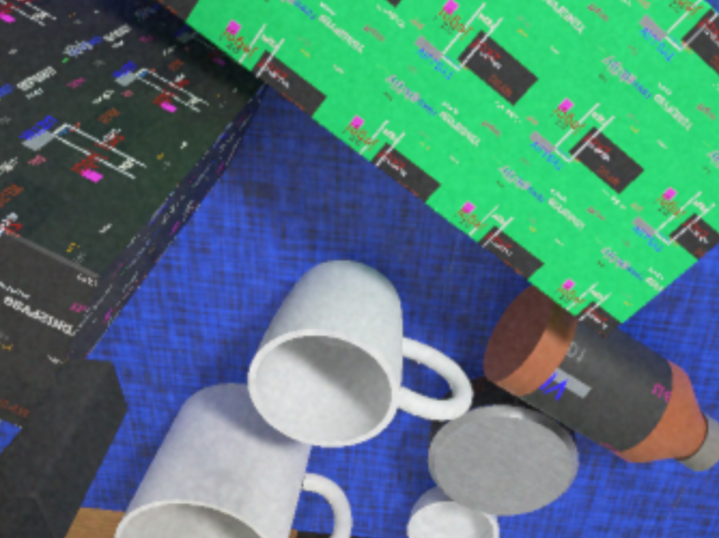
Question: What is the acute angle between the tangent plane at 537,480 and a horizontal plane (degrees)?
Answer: 0

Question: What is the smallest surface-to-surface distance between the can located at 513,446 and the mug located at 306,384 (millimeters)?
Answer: 15

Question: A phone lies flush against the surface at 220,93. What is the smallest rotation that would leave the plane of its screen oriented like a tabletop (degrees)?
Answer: 90

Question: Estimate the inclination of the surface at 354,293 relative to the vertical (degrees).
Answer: 5

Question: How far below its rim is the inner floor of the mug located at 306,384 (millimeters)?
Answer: 68

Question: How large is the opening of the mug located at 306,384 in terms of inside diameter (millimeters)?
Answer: 65

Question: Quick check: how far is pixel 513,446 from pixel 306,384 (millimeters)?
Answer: 118

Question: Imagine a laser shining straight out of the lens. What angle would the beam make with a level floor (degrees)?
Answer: 57

